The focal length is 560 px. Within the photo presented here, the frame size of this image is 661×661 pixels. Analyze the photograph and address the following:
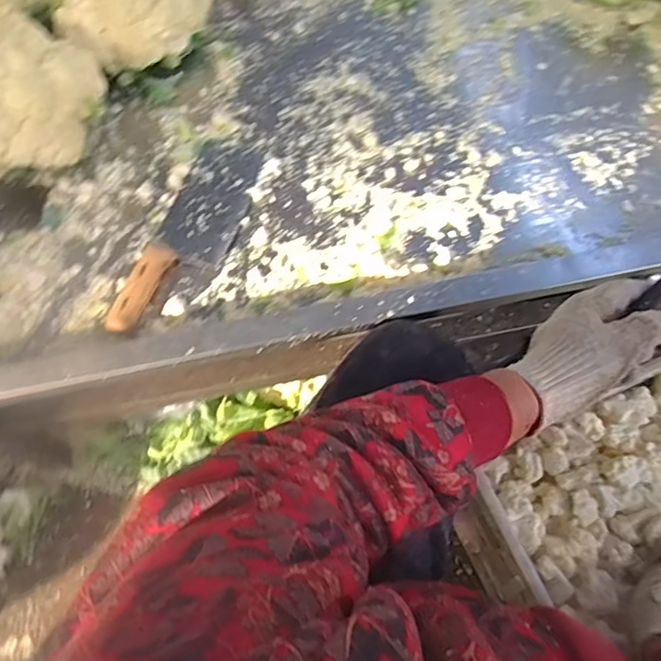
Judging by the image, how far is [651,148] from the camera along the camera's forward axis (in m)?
0.734

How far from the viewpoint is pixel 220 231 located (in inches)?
26.40

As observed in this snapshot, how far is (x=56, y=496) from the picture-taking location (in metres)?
0.930

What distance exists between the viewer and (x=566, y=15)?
0.817 meters

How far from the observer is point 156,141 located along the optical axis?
0.733 meters

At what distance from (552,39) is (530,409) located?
63.7 centimetres

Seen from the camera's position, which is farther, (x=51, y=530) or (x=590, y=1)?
(x=51, y=530)

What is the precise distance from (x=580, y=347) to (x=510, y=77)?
0.495 m

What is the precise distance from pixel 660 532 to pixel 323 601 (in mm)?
648

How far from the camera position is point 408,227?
67.6cm

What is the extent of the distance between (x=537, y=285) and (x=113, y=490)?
74.6cm

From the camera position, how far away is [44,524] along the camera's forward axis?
913 millimetres

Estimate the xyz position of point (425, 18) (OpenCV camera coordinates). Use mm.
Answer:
(139, -462, 818)

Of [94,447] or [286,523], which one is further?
[94,447]

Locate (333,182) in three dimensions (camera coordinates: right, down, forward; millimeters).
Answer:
(4, -190, 708)

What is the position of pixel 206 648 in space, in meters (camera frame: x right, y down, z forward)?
(-0.034, 0.086, 0.152)

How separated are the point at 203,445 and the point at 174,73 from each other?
563 millimetres

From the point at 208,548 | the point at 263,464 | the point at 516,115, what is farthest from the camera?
the point at 516,115

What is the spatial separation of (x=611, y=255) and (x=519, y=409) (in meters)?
0.278

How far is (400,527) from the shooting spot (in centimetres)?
37.5

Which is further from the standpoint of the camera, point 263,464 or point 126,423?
point 126,423

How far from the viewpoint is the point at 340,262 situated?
653 mm

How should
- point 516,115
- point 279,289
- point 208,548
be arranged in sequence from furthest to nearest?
point 516,115
point 279,289
point 208,548
